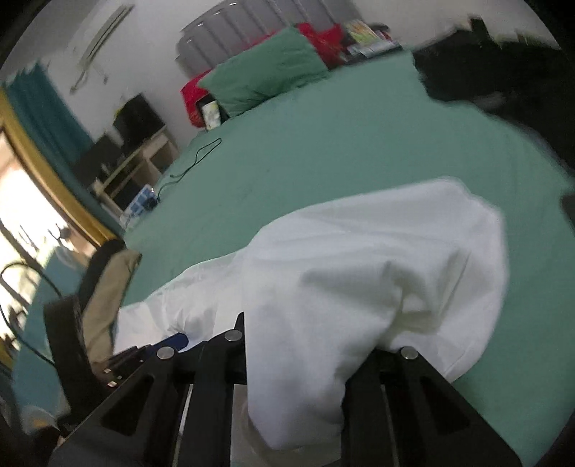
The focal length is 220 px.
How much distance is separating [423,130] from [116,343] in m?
0.588

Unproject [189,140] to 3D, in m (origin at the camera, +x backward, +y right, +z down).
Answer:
(-1.760, -0.899, -0.917)

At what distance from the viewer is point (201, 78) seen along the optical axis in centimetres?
96.7

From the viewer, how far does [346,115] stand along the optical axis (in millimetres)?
393

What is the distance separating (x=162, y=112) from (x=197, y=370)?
217.4cm

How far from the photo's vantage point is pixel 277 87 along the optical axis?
884 millimetres

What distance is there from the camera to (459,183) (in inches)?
6.81

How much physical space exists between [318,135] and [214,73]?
0.987 metres

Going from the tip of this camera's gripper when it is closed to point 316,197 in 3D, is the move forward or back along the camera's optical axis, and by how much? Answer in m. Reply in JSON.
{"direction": "forward", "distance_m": 0.139}

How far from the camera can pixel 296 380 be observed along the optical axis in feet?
0.218

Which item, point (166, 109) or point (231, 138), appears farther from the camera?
point (166, 109)

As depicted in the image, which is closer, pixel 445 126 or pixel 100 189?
pixel 445 126

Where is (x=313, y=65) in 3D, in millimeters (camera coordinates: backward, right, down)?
(-771, 121, -793)

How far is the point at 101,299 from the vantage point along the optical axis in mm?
338

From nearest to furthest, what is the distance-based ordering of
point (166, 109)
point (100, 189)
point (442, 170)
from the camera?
point (442, 170) → point (100, 189) → point (166, 109)

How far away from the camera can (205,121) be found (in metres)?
1.175

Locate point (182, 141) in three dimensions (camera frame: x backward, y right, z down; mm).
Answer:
(-1760, -972, -917)

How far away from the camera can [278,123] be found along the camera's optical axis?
565mm

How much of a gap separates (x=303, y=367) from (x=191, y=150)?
1.207 metres

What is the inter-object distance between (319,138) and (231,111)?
912mm

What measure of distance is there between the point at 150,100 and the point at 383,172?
2.131 m

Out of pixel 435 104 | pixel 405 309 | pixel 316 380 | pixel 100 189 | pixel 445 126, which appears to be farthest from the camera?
pixel 100 189

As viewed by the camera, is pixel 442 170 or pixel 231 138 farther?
pixel 231 138

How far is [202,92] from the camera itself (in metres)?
1.071

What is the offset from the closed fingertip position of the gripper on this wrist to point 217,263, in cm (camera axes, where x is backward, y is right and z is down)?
(-13.7, -8.8, -0.8)

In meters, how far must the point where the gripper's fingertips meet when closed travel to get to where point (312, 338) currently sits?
0.055

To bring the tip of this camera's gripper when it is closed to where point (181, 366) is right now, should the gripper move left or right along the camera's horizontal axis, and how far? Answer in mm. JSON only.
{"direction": "left", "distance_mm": 41}
